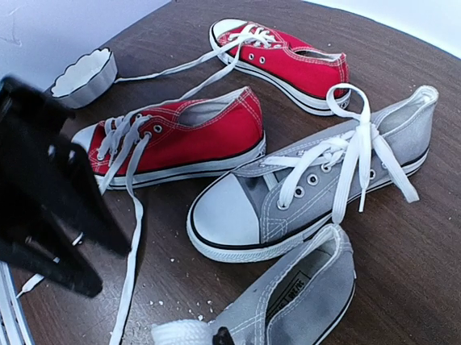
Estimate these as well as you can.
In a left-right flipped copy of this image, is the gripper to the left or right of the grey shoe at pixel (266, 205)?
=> right
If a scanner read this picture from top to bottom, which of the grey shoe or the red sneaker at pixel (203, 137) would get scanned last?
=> the grey shoe
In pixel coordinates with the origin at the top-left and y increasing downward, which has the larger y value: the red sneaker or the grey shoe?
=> the grey shoe
